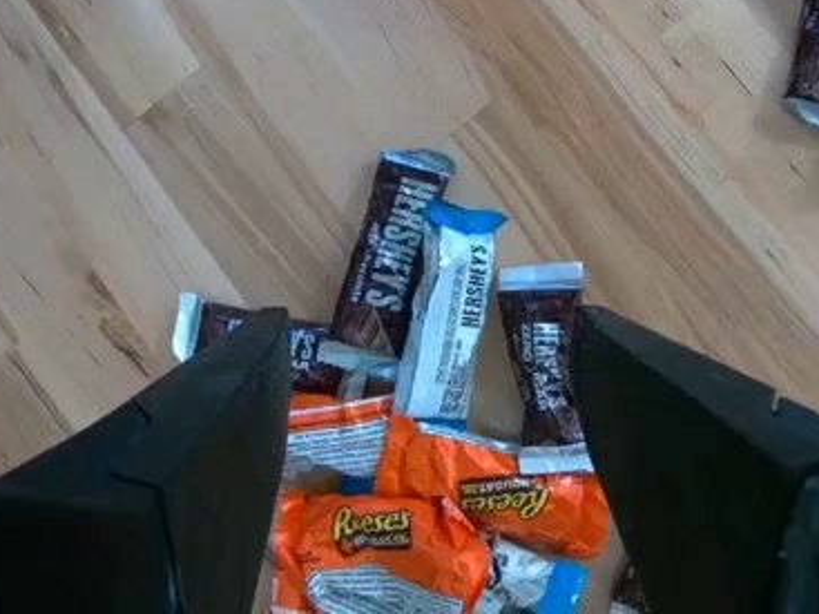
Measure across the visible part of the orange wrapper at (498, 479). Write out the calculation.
True size ≈ 3.0 cm
Endpoints: (482, 527), (510, 444)
Size in pixels = √((510 − 482)² + (527 − 444)²) = 88 px
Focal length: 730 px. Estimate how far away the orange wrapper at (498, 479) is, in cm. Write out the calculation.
Depth = focal length × true size / size in pixels = 730 × 3.0 / 88 = 24.9 cm
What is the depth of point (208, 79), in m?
0.301
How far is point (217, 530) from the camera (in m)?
0.071
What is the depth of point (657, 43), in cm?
27.7
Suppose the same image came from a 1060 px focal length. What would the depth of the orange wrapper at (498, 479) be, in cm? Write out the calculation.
Depth = focal length × true size / size in pixels = 1060 × 3.0 / 88 = 36.1 cm
